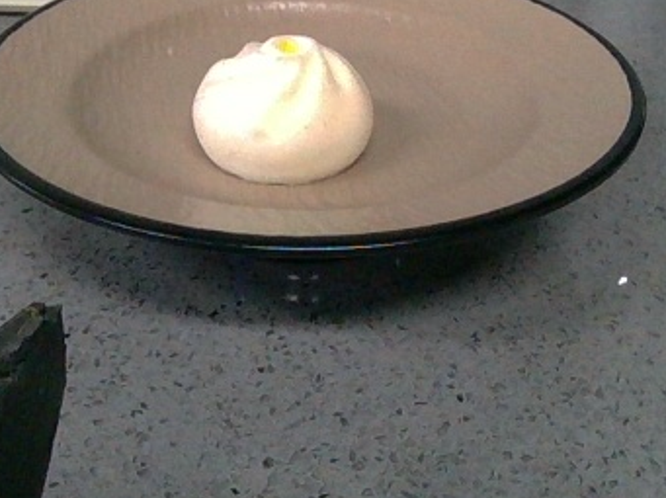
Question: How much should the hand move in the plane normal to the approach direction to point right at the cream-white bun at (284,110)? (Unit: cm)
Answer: Left: 1.3 centimetres / down: 3.5 centimetres

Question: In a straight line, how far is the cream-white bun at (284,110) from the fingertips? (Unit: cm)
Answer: Approximately 13.6 centimetres

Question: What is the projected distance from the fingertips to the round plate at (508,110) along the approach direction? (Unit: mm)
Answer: Approximately 171 millimetres

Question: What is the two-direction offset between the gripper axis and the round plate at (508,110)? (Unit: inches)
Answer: Right: 2.6 inches / down: 2.2 inches

